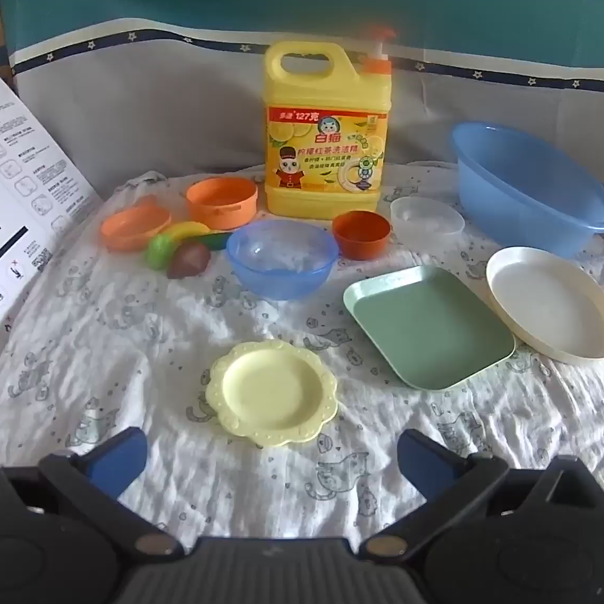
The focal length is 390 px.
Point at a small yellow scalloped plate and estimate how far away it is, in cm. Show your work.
Pixel: (270, 393)
Edge pixels: (206, 395), (335, 390)
Apparent size = √((335 - 206)² + (395 - 390)²) = 129 px
Physical size ≈ 9.8 cm
Distance = focal length × physical size / apparent size = 390 × 9.8 / 129 = 29.6 cm
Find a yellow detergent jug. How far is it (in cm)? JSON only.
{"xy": [326, 122], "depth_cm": 39.8}
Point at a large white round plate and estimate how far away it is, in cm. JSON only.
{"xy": [549, 300], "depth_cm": 37.2}
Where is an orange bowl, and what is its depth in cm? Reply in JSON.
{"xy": [361, 234], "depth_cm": 43.3}
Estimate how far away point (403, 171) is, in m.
0.538
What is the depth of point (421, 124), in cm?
52.5
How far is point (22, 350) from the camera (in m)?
0.344
